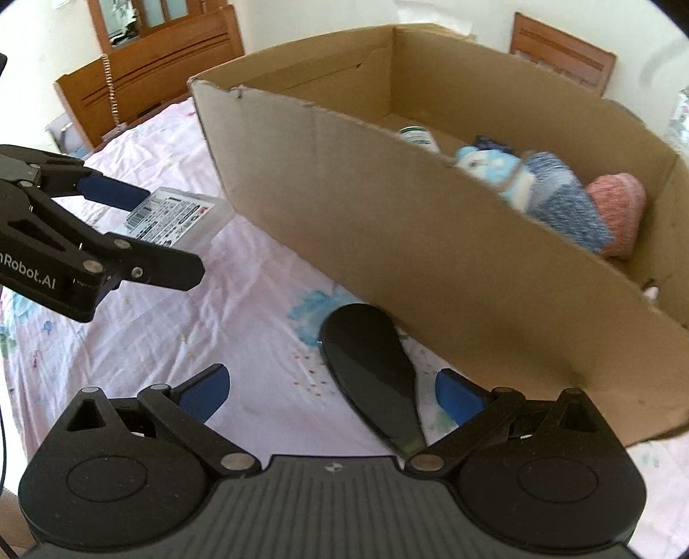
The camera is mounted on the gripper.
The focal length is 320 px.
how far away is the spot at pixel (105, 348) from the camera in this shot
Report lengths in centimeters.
approx. 16.7 cm
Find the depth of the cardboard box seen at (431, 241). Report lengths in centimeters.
approx. 9.9 cm
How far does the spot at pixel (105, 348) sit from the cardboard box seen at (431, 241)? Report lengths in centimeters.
approx. 19.8 cm
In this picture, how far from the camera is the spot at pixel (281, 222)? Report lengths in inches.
approx. 7.0 in
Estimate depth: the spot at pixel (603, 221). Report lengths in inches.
approx. 5.5 in
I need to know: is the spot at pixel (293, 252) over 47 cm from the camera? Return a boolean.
false
